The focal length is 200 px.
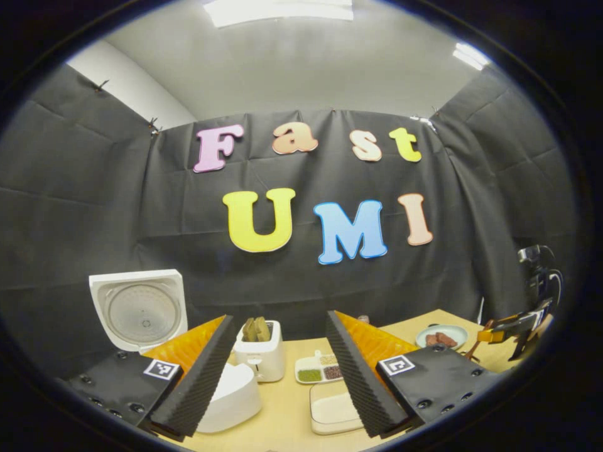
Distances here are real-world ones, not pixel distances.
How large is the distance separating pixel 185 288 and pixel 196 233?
328mm

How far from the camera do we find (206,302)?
0.84 meters

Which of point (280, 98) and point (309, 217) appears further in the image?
point (280, 98)

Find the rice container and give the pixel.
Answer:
[334, 411]

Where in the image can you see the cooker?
[231, 396]

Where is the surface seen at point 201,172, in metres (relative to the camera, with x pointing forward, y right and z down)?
(0.975, -0.547, -0.340)

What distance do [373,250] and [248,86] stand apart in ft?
8.39

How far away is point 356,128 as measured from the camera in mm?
1063

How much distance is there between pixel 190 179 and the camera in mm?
962

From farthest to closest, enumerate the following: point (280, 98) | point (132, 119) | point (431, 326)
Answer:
point (280, 98), point (132, 119), point (431, 326)

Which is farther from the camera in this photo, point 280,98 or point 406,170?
point 280,98

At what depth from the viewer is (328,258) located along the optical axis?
0.94 m

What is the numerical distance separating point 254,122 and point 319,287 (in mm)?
1133

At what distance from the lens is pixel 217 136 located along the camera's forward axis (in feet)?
3.38

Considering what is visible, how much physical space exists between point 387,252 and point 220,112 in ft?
9.79

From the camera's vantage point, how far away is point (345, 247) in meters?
0.95

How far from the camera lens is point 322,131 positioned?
1.04m

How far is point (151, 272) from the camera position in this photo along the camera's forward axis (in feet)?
1.25

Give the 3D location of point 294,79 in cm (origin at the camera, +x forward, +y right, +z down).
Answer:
(178.0, -1.1, -198.1)
